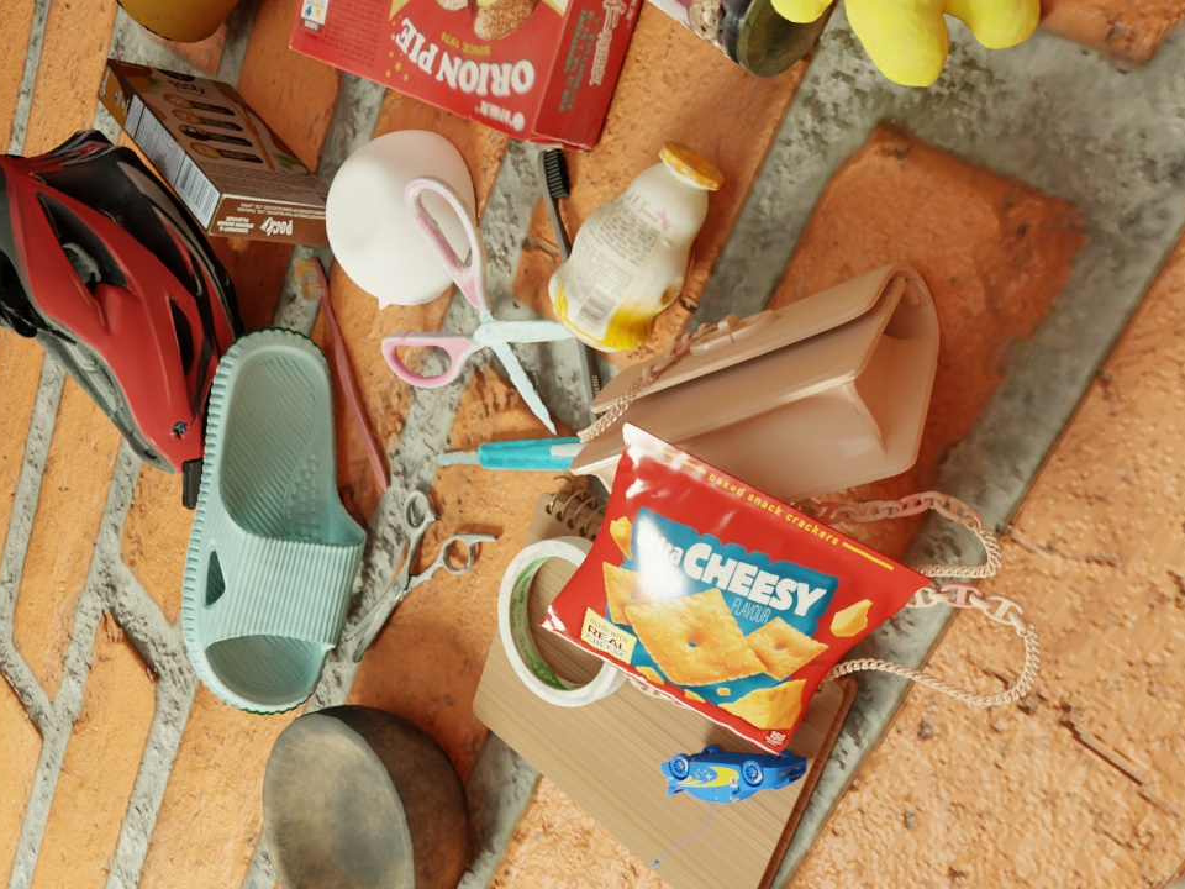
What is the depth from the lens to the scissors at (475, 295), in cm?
67.7
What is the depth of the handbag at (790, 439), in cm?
54.6
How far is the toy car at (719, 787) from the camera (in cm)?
56.2
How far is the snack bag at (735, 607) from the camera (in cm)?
49.3
